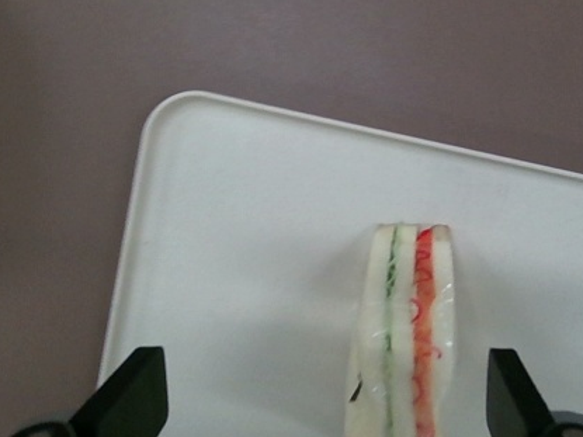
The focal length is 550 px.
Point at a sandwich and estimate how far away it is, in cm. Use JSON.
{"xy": [408, 380], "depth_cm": 29.0}
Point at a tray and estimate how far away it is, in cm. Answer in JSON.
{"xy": [242, 243], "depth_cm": 35.5}
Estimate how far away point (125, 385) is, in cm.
12.5
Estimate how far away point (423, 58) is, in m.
0.35
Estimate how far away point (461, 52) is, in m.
0.34
